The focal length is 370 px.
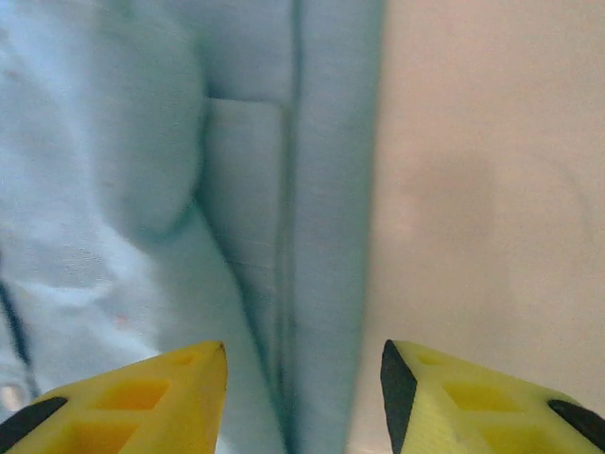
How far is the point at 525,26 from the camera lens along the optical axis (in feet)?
0.35

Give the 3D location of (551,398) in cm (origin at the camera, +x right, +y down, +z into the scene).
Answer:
(4.4, 3.0, 6.4)

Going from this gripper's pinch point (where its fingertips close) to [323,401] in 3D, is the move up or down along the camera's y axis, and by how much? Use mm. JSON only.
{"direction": "down", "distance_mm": 33}

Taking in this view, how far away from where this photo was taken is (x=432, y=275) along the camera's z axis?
0.12 meters

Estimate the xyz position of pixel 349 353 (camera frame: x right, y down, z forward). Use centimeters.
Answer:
(1.8, 4.6, 13.6)

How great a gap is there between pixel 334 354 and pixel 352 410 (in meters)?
0.02

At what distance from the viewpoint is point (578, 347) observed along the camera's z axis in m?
0.11

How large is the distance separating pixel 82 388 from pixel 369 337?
0.09 m

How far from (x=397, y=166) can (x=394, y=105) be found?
2.0 centimetres

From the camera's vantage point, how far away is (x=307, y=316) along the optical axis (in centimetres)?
14.0

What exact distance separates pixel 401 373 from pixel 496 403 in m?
0.02

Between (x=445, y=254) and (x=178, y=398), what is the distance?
0.09 m

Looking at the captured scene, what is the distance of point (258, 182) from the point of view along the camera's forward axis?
13.4 centimetres

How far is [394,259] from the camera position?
0.419 ft

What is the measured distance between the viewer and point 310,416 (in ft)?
0.47

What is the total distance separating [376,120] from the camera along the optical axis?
12.5 centimetres

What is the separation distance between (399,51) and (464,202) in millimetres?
53

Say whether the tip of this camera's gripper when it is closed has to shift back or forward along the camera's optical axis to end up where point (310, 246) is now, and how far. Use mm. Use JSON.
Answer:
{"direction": "forward", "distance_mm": 42}

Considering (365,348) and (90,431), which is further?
(365,348)

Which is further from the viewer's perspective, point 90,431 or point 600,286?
point 600,286

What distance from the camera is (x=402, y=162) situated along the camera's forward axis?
0.12 meters

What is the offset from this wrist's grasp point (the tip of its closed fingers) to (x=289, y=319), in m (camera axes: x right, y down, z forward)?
(-0.006, 0.002, 0.048)

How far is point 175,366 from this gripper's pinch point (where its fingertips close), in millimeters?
33

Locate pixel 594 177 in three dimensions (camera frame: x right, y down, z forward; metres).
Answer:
(0.085, -0.014, 0.106)
